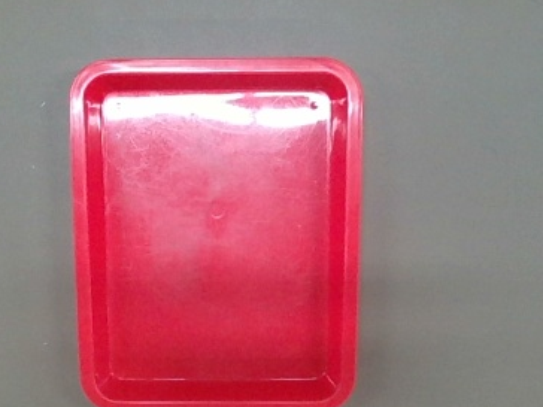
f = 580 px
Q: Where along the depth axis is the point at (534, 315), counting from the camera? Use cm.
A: 58.7 centimeters
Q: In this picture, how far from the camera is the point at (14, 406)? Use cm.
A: 55.8 centimeters
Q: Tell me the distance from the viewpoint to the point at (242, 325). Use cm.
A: 56.6 centimeters
